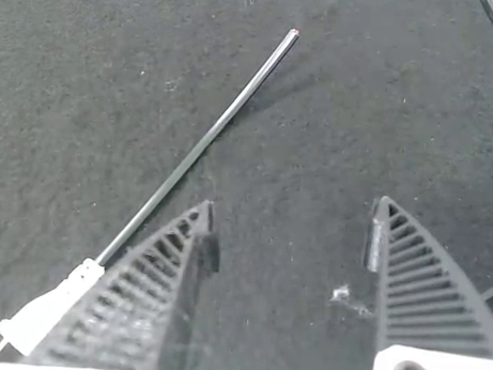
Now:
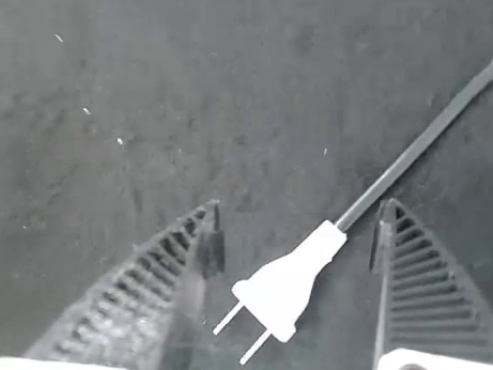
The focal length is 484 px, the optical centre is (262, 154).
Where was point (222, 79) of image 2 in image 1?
[15, 158]
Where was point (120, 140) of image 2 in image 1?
out of view
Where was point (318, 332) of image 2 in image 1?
hidden
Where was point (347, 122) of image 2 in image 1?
[115, 180]
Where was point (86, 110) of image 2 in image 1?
out of view
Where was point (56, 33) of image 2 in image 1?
out of view
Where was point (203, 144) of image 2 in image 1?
out of view
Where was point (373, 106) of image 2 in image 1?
[136, 166]
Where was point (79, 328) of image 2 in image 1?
on the gripper
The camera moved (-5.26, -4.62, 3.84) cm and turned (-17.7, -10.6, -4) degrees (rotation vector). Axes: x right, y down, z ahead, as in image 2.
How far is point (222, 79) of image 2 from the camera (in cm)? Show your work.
Same point in image 1: (15, 158)
Lens distortion: small
Without the rotation = (15, 158) rotated by (17.7, 10.6, 4) degrees = (116, -5)
Shift in x = 116 - 222 = -106 px
Pixels from centre = 116 - 262 = -146 px
Depth = (focal length · move right - pixels from centre · move ahead) / shift = (484 · (-5.26) - (-146) · 3.84) / (-106) = (-2545.84 - (-560.64)) / (-106) = -1985.2 / (-106) = 18.7 cm
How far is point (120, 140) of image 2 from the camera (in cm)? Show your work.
Same point in image 1: out of view, so can't triangulate
Depth ≈ 19.8 cm
